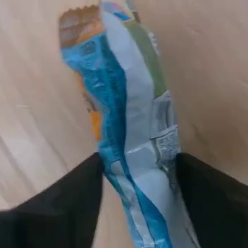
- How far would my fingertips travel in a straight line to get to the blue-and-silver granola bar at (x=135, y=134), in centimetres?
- 3.2 cm.
